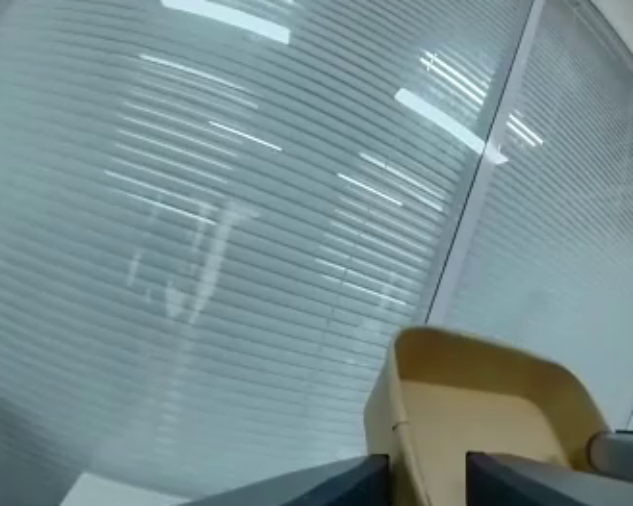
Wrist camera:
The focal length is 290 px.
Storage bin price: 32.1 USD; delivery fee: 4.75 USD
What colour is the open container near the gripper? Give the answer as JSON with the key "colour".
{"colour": "yellow"}

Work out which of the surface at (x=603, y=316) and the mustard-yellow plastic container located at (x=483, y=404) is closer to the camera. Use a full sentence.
Looking at the surface at (x=603, y=316) and the mustard-yellow plastic container located at (x=483, y=404), what sits nearer the lens is the mustard-yellow plastic container located at (x=483, y=404).

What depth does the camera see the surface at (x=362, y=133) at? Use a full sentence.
The surface at (x=362, y=133) sits 0.474 m from the camera.

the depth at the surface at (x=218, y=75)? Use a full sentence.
Relative to the camera, the surface at (x=218, y=75) sits at a depth of 0.450 m.

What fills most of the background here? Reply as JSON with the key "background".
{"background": "glass panels with horizontal blinds"}

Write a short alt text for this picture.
Gripper at an open container, indoors

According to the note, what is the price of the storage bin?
The storage bin costs 32.1 USD.

